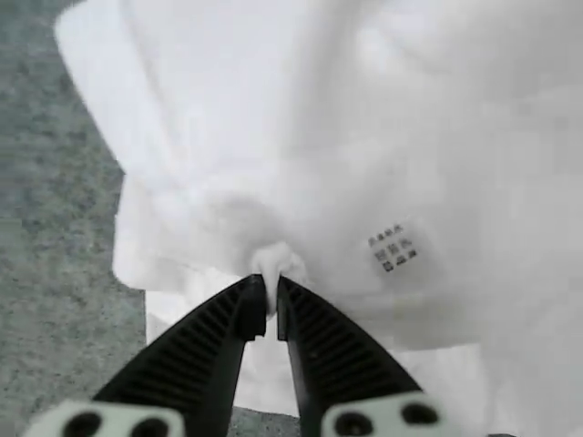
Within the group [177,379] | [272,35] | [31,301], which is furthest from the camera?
[31,301]

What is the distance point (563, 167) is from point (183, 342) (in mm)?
120

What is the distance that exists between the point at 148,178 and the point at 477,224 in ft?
0.336

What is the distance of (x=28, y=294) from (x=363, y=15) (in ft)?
0.480

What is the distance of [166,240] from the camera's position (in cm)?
13.4

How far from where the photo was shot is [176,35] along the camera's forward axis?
0.381 feet

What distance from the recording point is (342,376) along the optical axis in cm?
8.7

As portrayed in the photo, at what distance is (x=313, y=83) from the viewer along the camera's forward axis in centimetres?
11.6

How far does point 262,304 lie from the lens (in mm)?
117

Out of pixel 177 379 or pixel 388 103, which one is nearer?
pixel 177 379

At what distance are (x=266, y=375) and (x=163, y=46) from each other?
117 mm

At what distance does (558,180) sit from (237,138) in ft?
0.322

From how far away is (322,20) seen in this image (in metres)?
0.113

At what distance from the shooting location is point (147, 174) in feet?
0.418

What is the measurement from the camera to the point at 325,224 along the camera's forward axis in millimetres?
128

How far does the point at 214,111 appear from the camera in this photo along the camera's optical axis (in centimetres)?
12.0

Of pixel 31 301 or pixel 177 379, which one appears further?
pixel 31 301

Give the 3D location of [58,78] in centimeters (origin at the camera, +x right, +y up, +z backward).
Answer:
(-6.5, 4.0, -12.2)

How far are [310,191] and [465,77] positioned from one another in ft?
0.179

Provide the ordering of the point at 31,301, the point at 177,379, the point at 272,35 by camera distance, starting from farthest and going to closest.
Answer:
the point at 31,301 > the point at 272,35 > the point at 177,379

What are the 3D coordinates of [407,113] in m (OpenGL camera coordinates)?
(0.036, 0.029, -0.119)

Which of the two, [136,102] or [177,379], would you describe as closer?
[177,379]

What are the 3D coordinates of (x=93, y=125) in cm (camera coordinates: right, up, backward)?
(-5.8, 2.7, -12.7)
